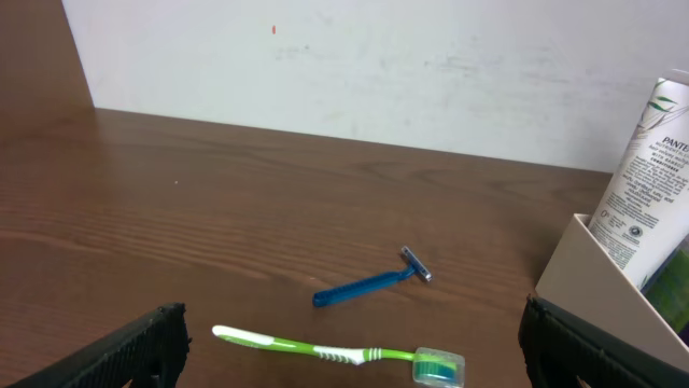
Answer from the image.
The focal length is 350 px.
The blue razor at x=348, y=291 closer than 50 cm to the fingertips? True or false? True.
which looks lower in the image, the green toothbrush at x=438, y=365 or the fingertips The green toothbrush at x=438, y=365.
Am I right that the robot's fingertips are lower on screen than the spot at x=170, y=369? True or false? False.
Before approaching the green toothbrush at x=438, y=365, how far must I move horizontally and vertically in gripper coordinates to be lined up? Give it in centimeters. Right: 6.8 cm, down: 15.0 cm.
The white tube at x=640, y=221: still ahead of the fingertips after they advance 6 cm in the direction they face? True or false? True.
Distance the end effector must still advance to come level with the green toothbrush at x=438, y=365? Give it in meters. ~0.102 m.
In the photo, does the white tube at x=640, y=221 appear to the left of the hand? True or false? False.
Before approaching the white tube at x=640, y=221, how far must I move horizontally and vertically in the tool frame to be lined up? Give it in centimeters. Right: 20.6 cm, down: 5.1 cm.
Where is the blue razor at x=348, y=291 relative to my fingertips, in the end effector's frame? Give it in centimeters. Right: 0.3 cm, down: 14.5 cm, forward: 17.4 cm.
